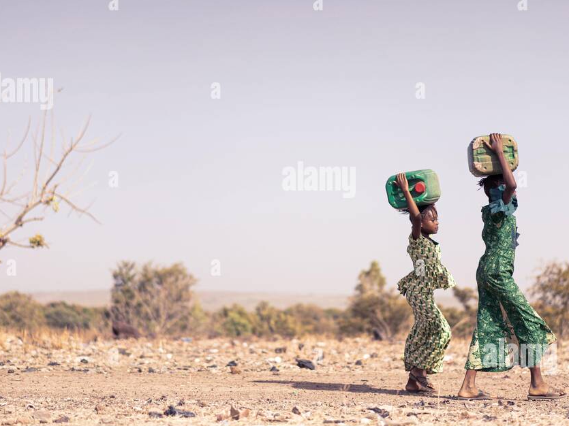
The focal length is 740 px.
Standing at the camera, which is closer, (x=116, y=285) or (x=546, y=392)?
(x=546, y=392)

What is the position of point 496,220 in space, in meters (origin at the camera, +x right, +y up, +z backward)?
(2.11, -0.07, -7.26)

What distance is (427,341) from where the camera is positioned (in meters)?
7.72

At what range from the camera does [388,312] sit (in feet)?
105

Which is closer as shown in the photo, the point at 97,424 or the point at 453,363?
the point at 97,424

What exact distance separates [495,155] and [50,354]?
8.71 metres

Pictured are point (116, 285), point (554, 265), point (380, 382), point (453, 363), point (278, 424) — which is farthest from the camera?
point (116, 285)

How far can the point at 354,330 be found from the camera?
31997mm

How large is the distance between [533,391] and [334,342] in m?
8.11

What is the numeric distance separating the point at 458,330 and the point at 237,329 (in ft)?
47.7

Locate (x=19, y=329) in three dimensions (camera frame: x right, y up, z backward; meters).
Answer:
(-6.49, -2.85, -18.49)

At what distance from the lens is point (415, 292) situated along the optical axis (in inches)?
308

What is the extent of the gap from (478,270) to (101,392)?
14.1 ft

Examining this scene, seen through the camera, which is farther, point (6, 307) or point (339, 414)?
point (6, 307)

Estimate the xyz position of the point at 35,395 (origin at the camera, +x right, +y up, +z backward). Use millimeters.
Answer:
(-2629, -1933, -7948)

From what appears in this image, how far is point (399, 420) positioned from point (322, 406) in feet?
3.74

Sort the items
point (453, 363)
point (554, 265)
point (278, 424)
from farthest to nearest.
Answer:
point (554, 265)
point (453, 363)
point (278, 424)

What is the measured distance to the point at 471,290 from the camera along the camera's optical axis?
30503 mm

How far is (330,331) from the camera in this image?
41749mm

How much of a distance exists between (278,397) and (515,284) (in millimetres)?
2666

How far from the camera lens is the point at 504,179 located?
7125mm

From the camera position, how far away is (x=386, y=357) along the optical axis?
12639 mm

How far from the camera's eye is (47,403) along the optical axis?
717 cm
